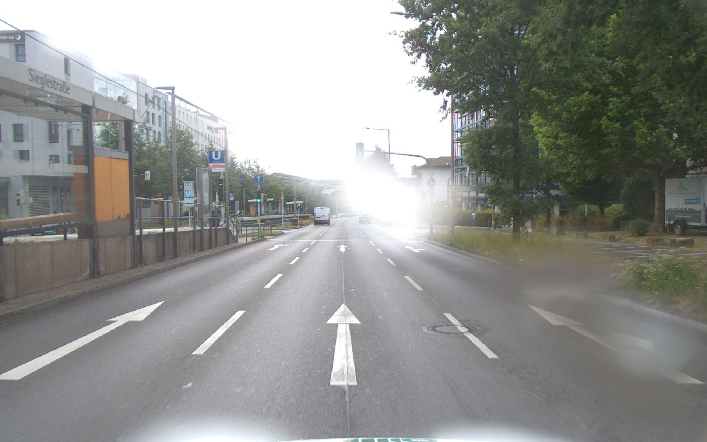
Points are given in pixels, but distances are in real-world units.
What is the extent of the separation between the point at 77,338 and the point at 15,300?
9.29ft

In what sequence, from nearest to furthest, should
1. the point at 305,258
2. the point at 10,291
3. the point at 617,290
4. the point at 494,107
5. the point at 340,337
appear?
the point at 340,337, the point at 10,291, the point at 617,290, the point at 305,258, the point at 494,107

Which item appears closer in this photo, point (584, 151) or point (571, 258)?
point (571, 258)

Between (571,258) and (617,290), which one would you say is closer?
(617,290)

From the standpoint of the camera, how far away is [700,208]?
2572 cm

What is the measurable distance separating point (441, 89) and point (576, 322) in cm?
1488

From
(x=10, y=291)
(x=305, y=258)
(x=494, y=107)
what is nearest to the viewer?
(x=10, y=291)

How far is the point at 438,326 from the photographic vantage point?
324 inches

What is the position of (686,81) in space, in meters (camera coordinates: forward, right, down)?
(10.82, 5.96, -2.35)

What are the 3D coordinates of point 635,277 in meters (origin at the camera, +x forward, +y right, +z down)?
(11.21, 5.21, 1.07)

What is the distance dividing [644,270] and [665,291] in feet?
5.62

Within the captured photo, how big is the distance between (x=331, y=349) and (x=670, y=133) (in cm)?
2534

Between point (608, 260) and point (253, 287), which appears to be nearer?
point (253, 287)

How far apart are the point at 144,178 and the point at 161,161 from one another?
9.73 feet

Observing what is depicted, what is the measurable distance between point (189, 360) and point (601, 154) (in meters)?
24.6

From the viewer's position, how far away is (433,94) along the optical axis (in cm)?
2267

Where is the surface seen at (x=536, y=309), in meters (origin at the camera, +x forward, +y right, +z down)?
(9.82, 2.93, 1.45)

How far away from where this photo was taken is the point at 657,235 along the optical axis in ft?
84.2

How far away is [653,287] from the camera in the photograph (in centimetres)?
1057

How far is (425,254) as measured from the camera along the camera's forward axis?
73.8 feet

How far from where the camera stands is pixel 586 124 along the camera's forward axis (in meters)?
29.6

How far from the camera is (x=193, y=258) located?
18.3 metres

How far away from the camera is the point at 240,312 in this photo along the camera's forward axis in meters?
9.02
